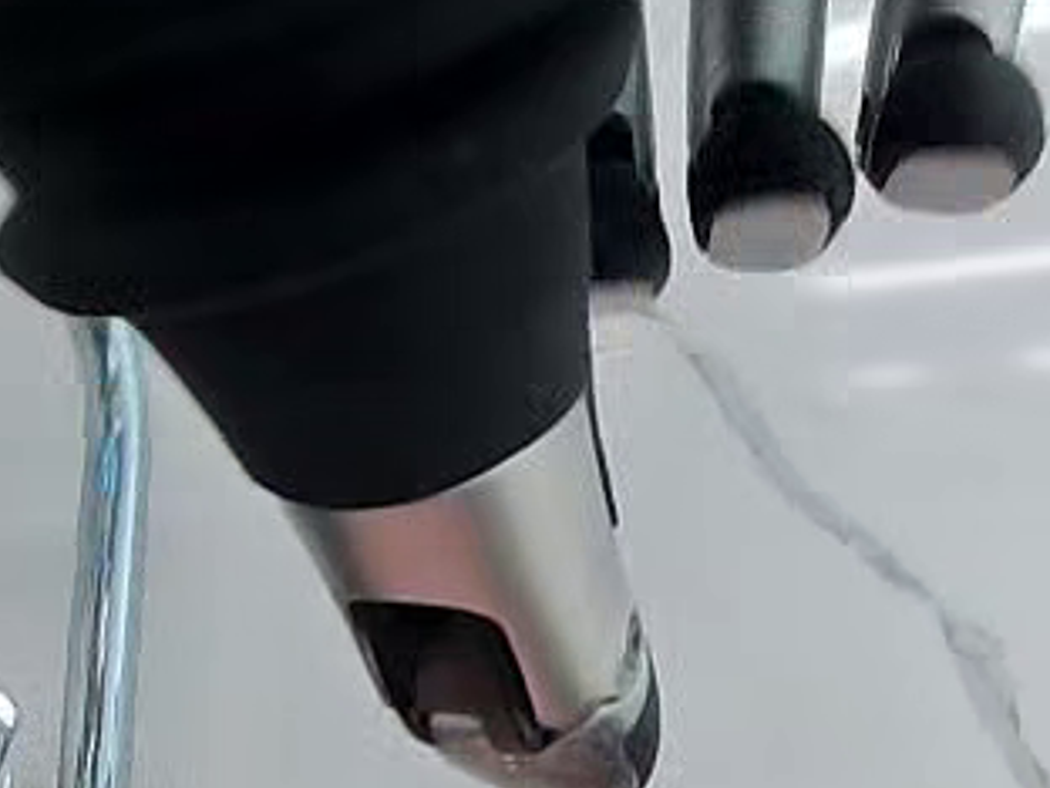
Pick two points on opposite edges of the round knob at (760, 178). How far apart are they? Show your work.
Physical size ≈ 2.0 cm
Opposite edges: (691, 178), (853, 178)
Size in the image = 853 - 691 = 162 px
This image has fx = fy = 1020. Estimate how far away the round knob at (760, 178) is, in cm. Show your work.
Distance from the camera = focal length × physical size / size in the image = 1020 × 2.0 / 162 = 12.6 cm
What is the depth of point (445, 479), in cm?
6.0
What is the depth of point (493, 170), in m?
0.051
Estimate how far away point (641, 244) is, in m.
0.117
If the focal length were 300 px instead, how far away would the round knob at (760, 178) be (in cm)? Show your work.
Distance from the camera = focal length × physical size / size in the image = 300 × 2.0 / 162 = 3.7 cm
